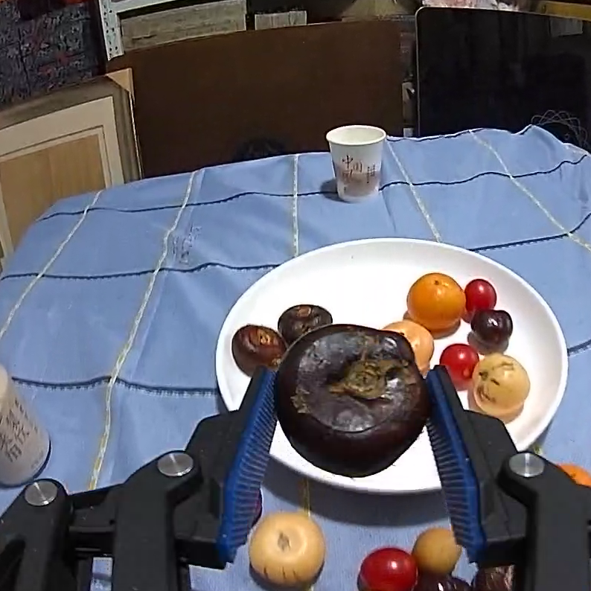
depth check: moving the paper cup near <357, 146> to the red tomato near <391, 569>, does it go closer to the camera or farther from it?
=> Closer
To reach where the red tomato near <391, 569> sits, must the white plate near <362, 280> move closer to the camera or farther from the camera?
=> Closer
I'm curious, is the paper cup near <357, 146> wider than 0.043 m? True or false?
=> True
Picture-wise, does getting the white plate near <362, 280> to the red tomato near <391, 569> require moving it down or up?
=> Down
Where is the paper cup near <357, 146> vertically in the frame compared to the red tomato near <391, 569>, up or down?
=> Up
